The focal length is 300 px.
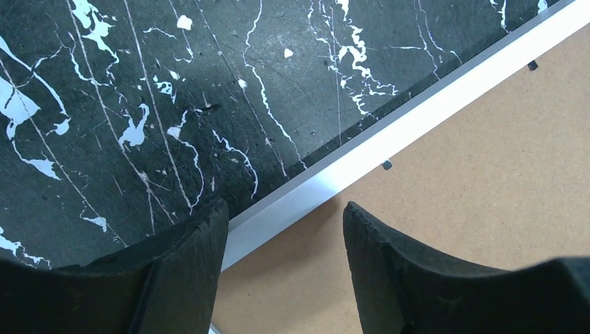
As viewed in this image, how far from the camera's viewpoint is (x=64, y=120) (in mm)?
132

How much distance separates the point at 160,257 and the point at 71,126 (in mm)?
96

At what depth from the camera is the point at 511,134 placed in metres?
0.17

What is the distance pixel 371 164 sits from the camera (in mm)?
157

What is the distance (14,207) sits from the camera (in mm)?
136

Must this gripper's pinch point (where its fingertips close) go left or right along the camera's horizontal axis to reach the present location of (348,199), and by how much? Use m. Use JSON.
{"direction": "right", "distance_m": 0.034}

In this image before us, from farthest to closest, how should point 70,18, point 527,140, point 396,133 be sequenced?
1. point 527,140
2. point 396,133
3. point 70,18

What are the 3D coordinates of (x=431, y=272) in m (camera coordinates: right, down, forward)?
(0.029, 0.021, 0.060)

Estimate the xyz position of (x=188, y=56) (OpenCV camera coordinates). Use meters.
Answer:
(-0.046, -0.052, 0.137)

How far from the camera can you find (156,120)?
140 millimetres

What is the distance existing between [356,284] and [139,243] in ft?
0.27

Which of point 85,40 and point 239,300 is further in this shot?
point 239,300

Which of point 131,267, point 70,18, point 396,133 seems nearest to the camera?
point 131,267

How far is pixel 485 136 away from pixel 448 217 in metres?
0.05

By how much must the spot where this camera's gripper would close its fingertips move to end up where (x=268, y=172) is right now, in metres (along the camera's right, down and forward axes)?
(-0.009, -0.017, 0.008)

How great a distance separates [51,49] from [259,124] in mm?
93

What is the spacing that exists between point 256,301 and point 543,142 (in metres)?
0.20

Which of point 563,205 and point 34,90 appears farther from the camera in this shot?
point 563,205

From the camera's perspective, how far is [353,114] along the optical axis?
160mm

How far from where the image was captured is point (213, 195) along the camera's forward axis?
154 mm

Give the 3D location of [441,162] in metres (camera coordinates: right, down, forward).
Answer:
(0.086, -0.004, 0.170)

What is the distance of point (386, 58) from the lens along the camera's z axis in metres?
0.16

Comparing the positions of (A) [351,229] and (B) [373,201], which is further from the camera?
(B) [373,201]

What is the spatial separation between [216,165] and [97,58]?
2.75 inches

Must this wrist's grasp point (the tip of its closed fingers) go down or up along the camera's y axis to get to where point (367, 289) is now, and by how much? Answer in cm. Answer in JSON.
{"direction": "down", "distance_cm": 2.3}

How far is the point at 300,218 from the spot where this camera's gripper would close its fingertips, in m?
0.01

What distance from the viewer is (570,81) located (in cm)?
17.5
